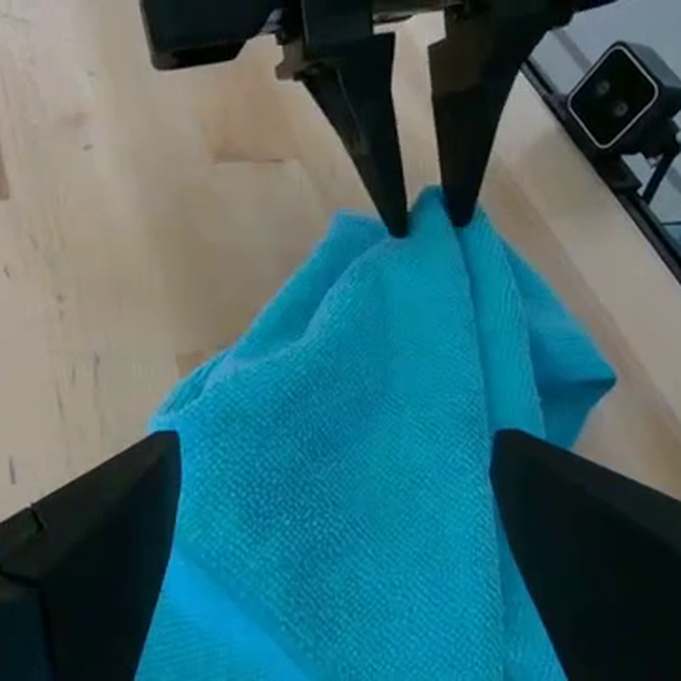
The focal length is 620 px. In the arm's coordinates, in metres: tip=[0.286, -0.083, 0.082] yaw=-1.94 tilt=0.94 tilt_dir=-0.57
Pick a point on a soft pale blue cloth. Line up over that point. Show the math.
Soft pale blue cloth: pixel (343, 577)
Going straight down, the gripper lands at: (267, 535)
Error right in the picture ≈ 0.020 m
Error up in the picture ≈ -0.008 m
Picture right, in the arm's axes = (cos(yaw), sin(yaw)) = (cos(-1.94), sin(-1.94)) = (-0.361, -0.933)
Picture up, in the arm's axes = (-sin(yaw), cos(yaw)) = (0.933, -0.361)
Move = error right × picture right + error up × picture up = 0.020 × (-0.361, -0.933) + (-0.008) × (0.933, -0.361) = (-0.015, -0.016) m
Goal = tip + move = (0.286, -0.083) + (-0.015, -0.016) = (0.271, -0.099) m
Distance to move = √((-0.015)² + (-0.016)²) = 0.022 m
Lined up before moving (within 0.02 m)? 0.022 ≥ 0.02, so no
